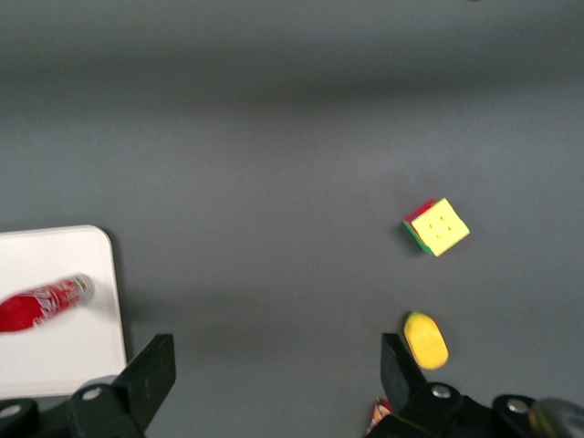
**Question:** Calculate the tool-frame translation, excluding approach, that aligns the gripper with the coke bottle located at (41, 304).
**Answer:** left by 32.0 cm; down by 9.3 cm

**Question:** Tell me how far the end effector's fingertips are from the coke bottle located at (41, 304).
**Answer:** 43.7 cm

